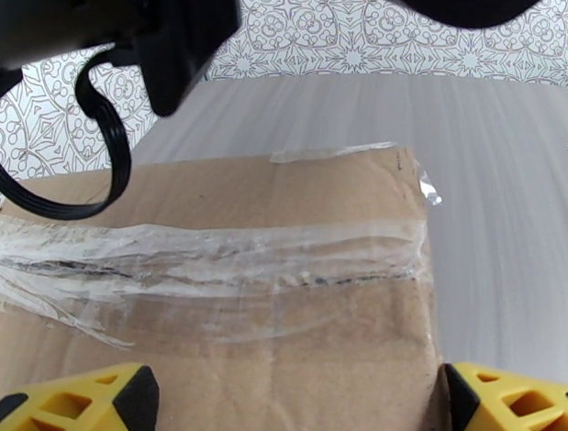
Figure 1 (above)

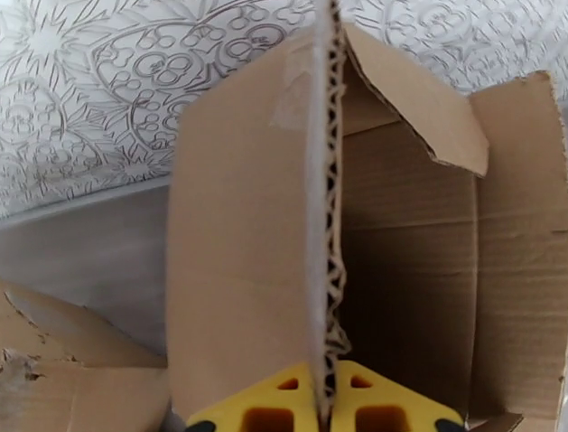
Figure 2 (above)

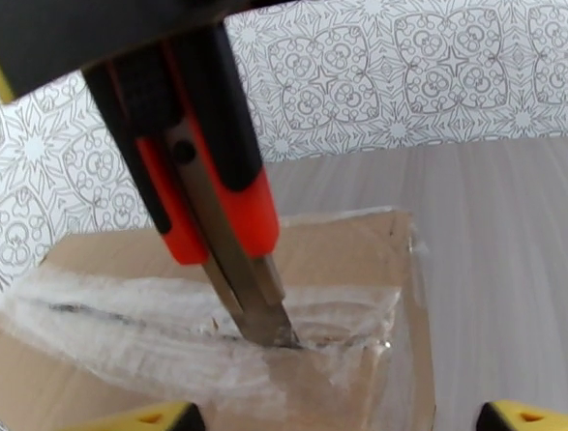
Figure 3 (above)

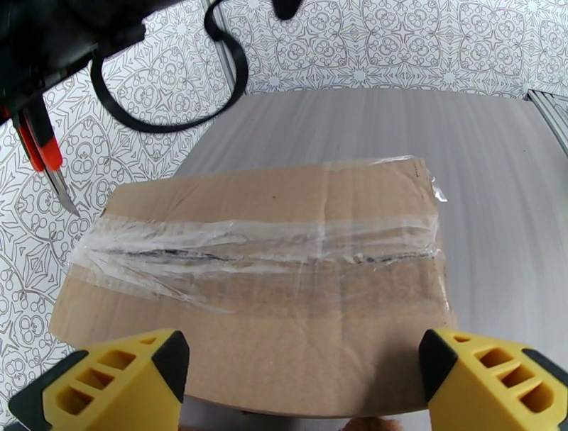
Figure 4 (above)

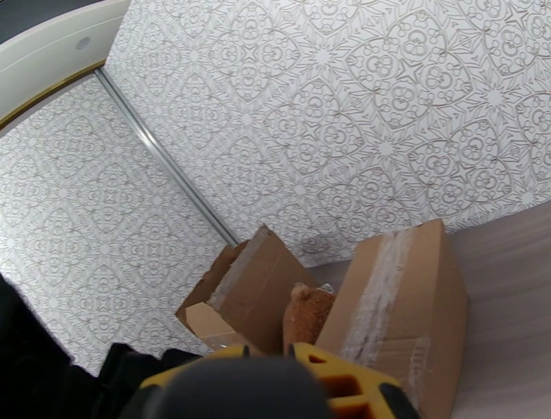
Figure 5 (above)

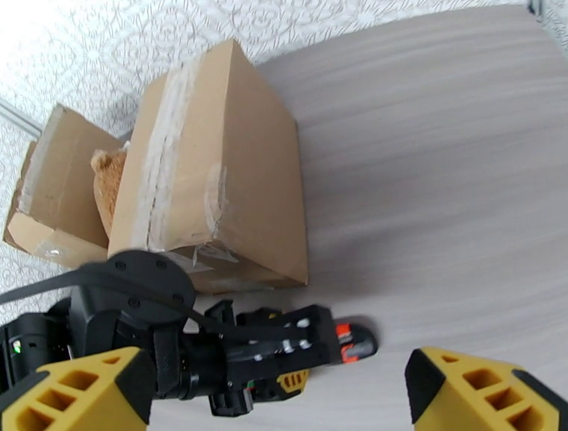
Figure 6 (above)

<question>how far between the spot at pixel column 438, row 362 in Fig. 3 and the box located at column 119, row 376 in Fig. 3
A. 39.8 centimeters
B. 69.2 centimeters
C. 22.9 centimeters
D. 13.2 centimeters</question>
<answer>C</answer>
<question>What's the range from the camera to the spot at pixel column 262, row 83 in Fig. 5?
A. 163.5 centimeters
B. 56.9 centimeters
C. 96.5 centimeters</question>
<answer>B</answer>
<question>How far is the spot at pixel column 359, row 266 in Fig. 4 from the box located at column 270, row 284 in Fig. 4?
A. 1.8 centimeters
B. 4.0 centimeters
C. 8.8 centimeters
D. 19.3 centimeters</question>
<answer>B</answer>
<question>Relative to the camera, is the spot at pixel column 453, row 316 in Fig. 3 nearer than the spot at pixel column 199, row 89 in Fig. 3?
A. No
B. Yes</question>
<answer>A</answer>
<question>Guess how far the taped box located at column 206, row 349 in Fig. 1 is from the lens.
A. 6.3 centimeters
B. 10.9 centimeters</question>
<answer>B</answer>
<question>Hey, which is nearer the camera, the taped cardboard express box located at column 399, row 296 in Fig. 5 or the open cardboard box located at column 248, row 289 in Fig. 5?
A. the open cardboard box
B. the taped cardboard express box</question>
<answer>B</answer>
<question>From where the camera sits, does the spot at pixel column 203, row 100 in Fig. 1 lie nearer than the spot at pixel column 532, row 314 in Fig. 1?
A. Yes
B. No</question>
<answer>B</answer>
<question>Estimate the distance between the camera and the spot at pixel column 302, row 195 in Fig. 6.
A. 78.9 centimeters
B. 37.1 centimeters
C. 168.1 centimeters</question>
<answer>B</answer>
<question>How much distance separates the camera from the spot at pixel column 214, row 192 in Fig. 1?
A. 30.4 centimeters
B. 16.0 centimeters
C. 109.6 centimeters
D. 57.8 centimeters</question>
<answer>B</answer>
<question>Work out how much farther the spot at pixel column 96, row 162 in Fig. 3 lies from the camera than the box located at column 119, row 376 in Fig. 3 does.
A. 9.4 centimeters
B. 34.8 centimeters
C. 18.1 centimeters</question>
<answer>B</answer>
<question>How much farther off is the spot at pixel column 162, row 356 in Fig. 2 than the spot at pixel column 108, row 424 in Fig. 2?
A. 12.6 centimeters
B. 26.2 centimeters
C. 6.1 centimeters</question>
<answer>A</answer>
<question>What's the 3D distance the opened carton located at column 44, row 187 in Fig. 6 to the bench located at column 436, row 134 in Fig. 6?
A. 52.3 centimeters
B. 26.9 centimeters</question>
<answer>A</answer>
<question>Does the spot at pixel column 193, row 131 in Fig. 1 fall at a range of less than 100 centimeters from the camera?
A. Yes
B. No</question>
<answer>A</answer>
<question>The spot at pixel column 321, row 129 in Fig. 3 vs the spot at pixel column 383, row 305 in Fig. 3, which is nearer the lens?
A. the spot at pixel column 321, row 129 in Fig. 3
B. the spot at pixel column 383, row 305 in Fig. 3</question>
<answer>B</answer>
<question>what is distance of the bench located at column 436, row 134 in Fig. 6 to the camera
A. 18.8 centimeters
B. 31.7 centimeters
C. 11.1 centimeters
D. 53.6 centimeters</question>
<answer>B</answer>
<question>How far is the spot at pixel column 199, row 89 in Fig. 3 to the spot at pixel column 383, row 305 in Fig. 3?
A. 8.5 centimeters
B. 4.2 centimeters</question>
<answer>A</answer>
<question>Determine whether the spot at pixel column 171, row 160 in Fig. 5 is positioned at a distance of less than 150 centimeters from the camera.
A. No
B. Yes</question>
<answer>B</answer>
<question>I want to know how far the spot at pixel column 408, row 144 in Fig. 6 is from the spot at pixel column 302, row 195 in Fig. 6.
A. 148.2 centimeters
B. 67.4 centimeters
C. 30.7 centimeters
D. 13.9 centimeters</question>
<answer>D</answer>
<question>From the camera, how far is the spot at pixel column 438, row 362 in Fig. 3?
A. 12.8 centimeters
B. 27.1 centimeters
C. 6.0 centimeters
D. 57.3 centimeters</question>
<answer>B</answer>
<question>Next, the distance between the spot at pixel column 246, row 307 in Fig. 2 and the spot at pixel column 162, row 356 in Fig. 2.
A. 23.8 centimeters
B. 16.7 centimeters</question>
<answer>A</answer>
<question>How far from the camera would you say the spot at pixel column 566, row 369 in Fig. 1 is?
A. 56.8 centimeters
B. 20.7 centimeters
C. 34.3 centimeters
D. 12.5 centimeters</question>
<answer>B</answer>
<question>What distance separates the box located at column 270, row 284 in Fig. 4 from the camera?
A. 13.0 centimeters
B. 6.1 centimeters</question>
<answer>A</answer>
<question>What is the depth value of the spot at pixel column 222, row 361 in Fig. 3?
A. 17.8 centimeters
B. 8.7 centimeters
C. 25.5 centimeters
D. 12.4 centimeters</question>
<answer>D</answer>
